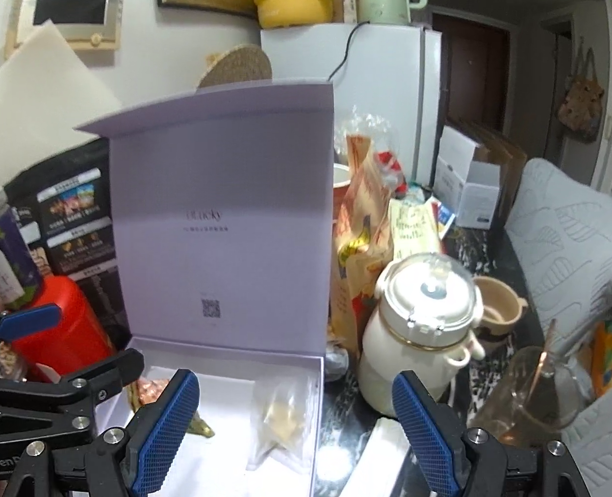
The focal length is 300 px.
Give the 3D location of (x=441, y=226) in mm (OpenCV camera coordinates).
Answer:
(267, -50, 556)

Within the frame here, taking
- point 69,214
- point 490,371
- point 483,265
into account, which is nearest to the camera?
point 69,214

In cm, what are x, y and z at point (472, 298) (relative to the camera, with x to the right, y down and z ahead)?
(13.2, 3.6, 21.1)

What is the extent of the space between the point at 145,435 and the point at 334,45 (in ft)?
2.947

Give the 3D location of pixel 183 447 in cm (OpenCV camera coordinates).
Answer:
(-12.5, 19.8, 23.7)

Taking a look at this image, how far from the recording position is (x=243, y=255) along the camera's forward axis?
261 millimetres

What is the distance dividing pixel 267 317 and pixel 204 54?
73.0 cm

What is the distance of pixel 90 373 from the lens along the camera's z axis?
0.101m

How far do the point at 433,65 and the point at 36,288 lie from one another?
921 mm

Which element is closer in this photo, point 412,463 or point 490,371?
point 412,463

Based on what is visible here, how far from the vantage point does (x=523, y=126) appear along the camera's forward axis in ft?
7.840

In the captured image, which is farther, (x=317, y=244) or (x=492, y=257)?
(x=492, y=257)

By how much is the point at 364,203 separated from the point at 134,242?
0.223m

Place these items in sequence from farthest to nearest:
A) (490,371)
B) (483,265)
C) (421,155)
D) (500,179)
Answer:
(421,155)
(500,179)
(483,265)
(490,371)

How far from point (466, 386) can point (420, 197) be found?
1.489 feet

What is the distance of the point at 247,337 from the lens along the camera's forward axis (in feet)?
0.917

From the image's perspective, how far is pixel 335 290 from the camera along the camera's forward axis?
276 mm

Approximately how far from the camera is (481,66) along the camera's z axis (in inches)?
101.06

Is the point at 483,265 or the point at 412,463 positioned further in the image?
the point at 483,265

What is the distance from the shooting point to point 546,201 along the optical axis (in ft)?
1.617

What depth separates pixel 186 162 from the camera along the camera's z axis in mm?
248

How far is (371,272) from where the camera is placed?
0.841 feet

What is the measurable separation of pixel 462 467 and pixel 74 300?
31.9 cm
